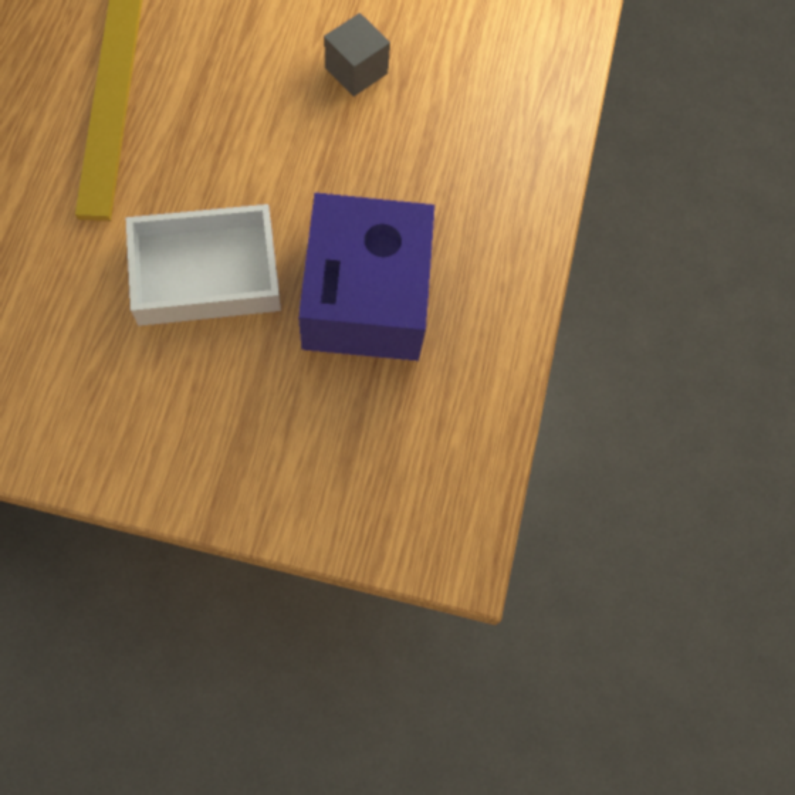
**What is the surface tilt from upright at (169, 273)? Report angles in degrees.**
90

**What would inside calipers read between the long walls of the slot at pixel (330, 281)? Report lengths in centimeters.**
1.1

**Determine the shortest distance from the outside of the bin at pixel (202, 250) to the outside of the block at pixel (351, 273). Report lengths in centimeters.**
2.0

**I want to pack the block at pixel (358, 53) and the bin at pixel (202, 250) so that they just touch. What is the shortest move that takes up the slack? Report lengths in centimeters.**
14.1

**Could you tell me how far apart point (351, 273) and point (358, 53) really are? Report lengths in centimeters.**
21.4

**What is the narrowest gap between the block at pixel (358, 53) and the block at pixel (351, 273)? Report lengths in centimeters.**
13.4

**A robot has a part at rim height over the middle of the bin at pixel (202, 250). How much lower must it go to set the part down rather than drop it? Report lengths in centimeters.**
2.3

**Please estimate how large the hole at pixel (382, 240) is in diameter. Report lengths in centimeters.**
2.8

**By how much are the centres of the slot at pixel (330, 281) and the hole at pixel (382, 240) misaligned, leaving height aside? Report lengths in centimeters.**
5.1

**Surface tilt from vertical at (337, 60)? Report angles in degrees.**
1

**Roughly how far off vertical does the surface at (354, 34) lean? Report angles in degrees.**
90

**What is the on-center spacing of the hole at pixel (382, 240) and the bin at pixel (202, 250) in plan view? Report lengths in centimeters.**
13.7

